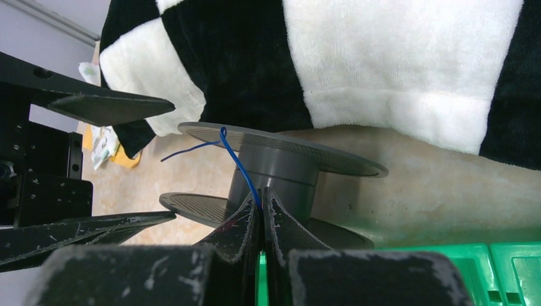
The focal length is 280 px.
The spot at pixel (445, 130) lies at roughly 21 cm from the camera.
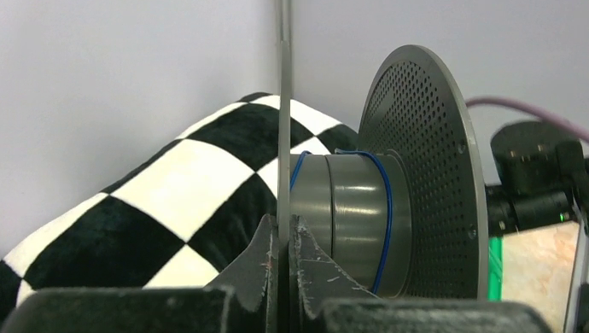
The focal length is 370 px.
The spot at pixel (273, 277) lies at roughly 9 cm from the camera.
